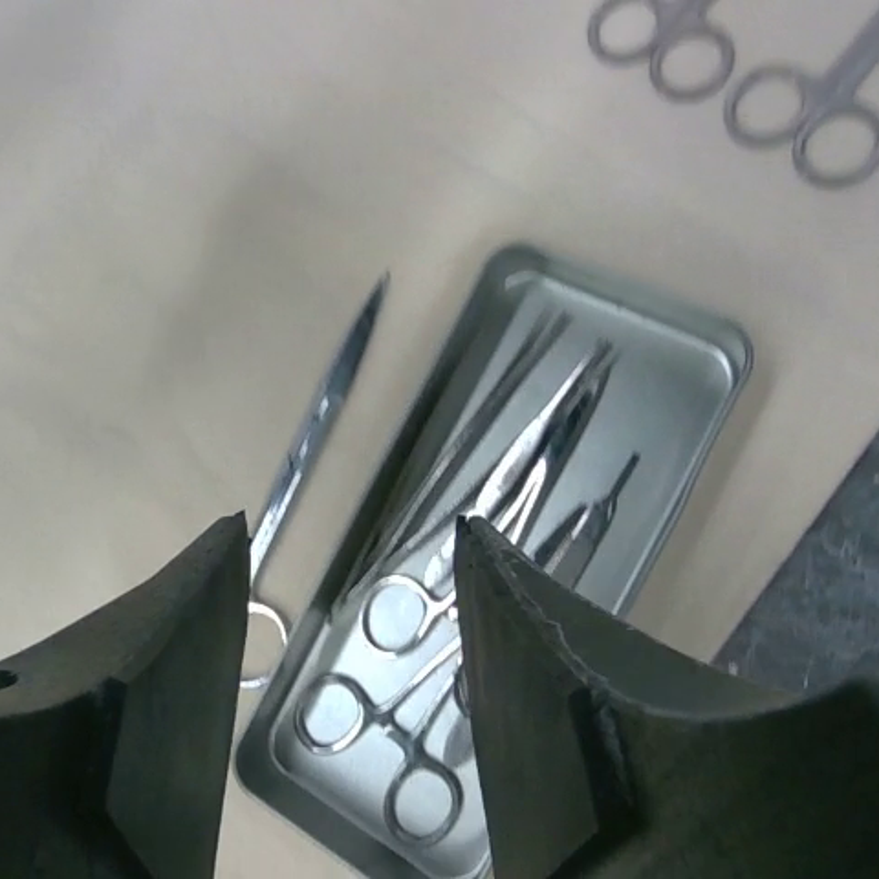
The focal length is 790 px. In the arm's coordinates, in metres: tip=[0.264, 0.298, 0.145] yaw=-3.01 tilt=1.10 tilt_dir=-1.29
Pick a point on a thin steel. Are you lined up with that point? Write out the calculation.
Thin steel: at (332, 392)
Where the gripper would land if lowered vertically: (462, 560)
Offset right in the picture ≈ -0.046 m
Offset up in the picture ≈ 0.063 m
Picture right, in the arm's axes = (cos(yaw), sin(yaw)) = (cos(-3.01), sin(-3.01)) = (-0.991, -0.131)
Picture up, in the arm's axes = (-sin(yaw), cos(yaw)) = (0.131, -0.991)
Move = offset right * picture right + offset up * picture up = -0.046 * (-0.991, -0.131) + 0.063 * (0.131, -0.991) = (0.054, -0.056) m
Target = tip + move = (0.264, 0.298) + (0.054, -0.056) = (0.318, 0.242) m
Length of the move = sqrt(0.054^2 + (-0.056)^2) = 0.078 m
Lined up (within 0.02 m)? 0.078 >= 0.02, so no
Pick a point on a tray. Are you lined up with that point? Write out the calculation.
Tray: at (678, 352)
Where the gripper would land if lowered vertically: (462, 560)
Offset right in the picture ≈ 0.075 m
Offset up in the picture ≈ 0.067 m
Picture right, in the arm's axes = (cos(yaw), sin(yaw)) = (cos(-3.01), sin(-3.01)) = (-0.991, -0.131)
Picture up, in the arm's axes = (-sin(yaw), cos(yaw)) = (0.131, -0.991)
Move = offset right * picture right + offset up * picture up = 0.075 * (-0.991, -0.131) + 0.067 * (0.131, -0.991) = (-0.066, -0.076) m
Target = tip + move = (0.264, 0.298) + (-0.066, -0.076) = (0.198, 0.222) m
Length of the move = sqrt((-0.066)^2 + (-0.076)^2) = 0.101 m
Lined up (within 0.02 m)? 0.101 >= 0.02, so no
